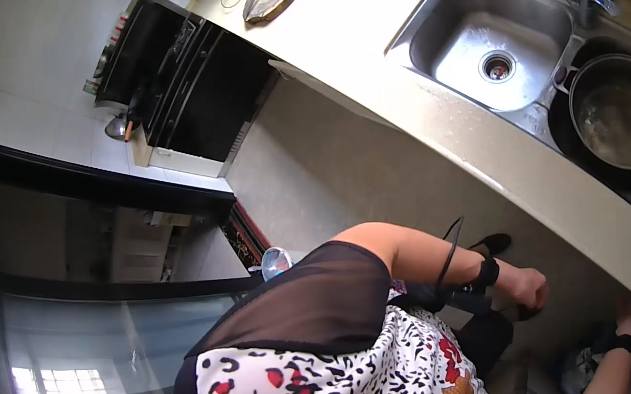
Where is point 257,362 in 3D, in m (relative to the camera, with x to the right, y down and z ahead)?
(-0.029, 0.070, 0.113)

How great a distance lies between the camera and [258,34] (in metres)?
1.09

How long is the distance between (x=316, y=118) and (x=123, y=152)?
4.836 ft

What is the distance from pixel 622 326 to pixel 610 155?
1.248 ft

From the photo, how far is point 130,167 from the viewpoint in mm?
1789

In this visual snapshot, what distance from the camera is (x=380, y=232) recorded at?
35.8 cm

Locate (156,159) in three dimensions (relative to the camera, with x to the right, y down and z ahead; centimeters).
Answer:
(-115.7, -23.4, 191.4)

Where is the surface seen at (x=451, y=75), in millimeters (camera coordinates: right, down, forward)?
(380, -354, 743)

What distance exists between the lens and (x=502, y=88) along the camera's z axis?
2.134ft

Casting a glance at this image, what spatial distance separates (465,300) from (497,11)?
76.8 cm

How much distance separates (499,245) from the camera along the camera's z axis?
1.09 metres

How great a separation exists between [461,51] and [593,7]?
0.44 m

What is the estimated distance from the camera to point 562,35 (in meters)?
0.47

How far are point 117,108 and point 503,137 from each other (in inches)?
110.28

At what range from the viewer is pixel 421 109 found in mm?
592

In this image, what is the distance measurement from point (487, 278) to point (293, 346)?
36.8 cm

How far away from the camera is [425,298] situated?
476 millimetres

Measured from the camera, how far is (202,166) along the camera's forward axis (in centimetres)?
227.5
